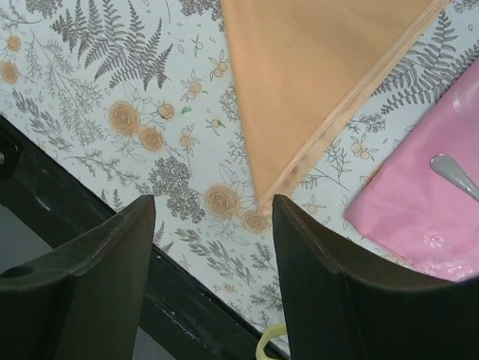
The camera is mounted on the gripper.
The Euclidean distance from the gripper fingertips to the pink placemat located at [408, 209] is 26 centimeters.
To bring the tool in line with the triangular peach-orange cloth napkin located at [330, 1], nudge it right.
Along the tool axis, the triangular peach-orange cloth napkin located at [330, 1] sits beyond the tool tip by 23 centimeters.
